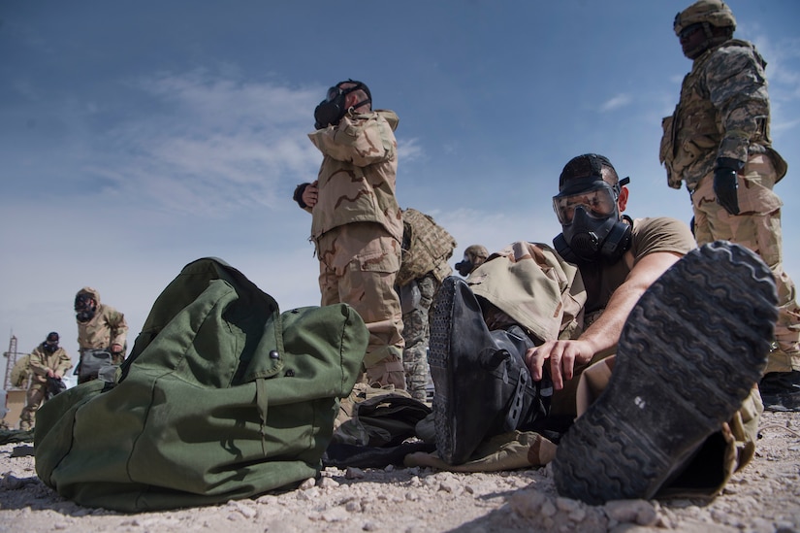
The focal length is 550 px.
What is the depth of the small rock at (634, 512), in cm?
100.7
